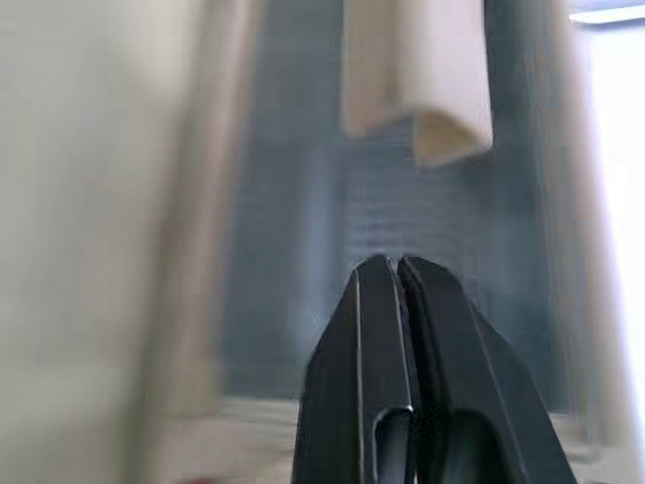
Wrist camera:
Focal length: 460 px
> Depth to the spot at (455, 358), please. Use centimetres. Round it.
6 cm
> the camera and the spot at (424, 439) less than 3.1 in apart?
yep
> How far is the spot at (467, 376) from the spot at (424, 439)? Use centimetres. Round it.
1 cm
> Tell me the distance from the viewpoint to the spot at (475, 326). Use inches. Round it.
3 in
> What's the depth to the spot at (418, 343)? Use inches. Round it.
3 in
